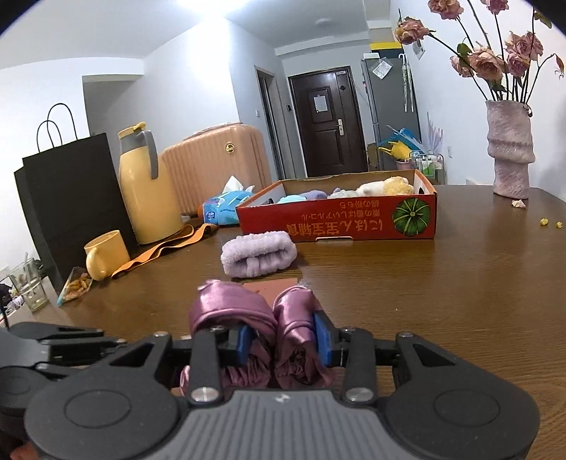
From where the picture was taken, the wooden table seen at <460, 290> is about 23.5 centimeters away.
The orange strap seen at <163, 248> is at a depth of 52.0 centimeters.
Between the black paper bag seen at <71, 191> and the yellow thermos jug seen at <145, 191>, the nearer to the camera turns out to be the black paper bag.
The segment joining the dark door seen at <327, 120> and the wooden table seen at <460, 290> has a length of 479.1 centimeters.
The range from the camera to the dark door seen at <327, 120> is 428.9 centimeters.
The difference in camera distance, pixel <275, 63> minus pixel <496, 195>, is 318.5 centimeters.
Checking the yellow mug seen at <104, 253> against pixel <461, 78>, the one with less depth is the yellow mug seen at <104, 253>.
